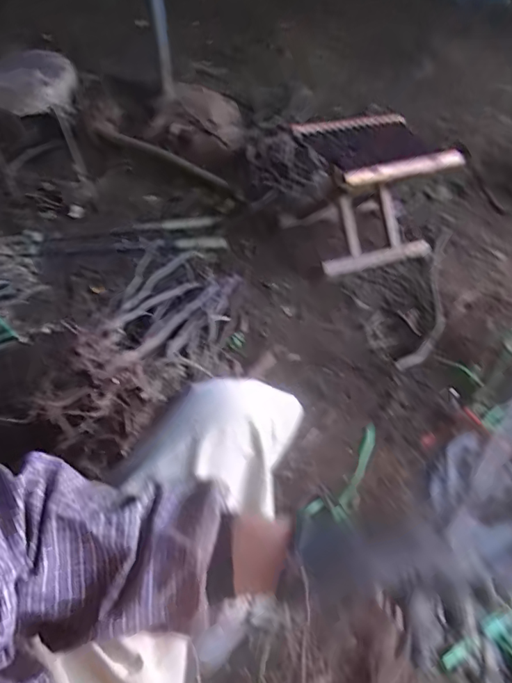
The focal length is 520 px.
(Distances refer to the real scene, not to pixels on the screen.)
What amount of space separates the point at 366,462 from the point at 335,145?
818mm

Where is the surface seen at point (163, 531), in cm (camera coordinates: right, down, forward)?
(-6.3, 13.0, 35.5)

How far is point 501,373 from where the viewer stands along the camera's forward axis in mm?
1104

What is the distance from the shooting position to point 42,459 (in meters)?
0.405

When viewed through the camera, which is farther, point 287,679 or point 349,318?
point 349,318

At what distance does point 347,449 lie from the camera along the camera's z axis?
3.413ft

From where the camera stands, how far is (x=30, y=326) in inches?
50.02

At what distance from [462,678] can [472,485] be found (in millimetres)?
347

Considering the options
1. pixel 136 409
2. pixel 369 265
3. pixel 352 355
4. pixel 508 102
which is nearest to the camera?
pixel 136 409

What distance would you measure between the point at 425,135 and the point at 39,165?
1.497 metres

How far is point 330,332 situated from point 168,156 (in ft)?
2.621

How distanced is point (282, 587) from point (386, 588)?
0.071 meters

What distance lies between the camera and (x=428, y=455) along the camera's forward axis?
1.044 meters

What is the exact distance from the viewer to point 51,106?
1.500 metres

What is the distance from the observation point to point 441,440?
1.059 meters

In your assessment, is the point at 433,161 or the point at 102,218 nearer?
the point at 433,161

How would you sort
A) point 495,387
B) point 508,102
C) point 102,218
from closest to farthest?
point 495,387 < point 102,218 < point 508,102

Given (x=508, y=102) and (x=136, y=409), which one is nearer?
(x=136, y=409)

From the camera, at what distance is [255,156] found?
168.0 cm

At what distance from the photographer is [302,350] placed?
48.24 inches

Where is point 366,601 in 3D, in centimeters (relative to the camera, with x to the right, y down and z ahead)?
(7.4, 17.3, 34.6)

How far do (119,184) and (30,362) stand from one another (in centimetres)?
71.0

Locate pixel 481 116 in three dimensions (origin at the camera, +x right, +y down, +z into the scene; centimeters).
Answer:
(84.2, -84.2, 194.5)
